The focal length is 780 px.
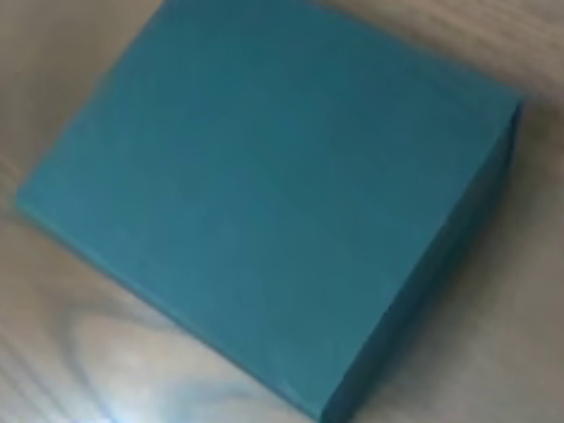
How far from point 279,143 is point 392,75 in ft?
0.218

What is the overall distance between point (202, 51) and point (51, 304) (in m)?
0.183

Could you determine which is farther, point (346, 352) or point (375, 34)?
point (375, 34)

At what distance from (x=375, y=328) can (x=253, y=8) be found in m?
0.189

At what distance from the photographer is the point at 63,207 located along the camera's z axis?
40.4 cm

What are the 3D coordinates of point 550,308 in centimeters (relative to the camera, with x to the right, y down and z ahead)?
(14.2, 5.1, 42.3)

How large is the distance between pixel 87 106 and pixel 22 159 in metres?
0.118

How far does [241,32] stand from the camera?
16.62 inches

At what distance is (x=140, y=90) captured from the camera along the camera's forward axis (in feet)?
1.380

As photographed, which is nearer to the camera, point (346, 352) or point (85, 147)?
point (346, 352)

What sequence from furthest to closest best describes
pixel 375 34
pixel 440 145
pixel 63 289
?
pixel 63 289, pixel 375 34, pixel 440 145

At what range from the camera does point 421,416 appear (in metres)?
0.414

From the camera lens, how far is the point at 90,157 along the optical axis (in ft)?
1.349

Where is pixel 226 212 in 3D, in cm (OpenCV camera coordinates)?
(-2.8, 0.0, 38.5)

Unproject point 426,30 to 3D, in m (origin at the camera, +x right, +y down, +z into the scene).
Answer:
(0.091, -0.115, 0.498)

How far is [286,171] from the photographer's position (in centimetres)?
38.7

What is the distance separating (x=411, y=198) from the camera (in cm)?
37.1

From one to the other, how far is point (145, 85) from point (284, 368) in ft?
0.565

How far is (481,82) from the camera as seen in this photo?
1.265ft

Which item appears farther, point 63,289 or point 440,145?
point 63,289

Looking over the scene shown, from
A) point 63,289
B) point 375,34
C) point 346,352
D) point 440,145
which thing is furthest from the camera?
point 63,289

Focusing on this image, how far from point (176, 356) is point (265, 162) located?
5.27 inches

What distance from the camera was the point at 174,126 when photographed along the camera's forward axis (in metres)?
0.408
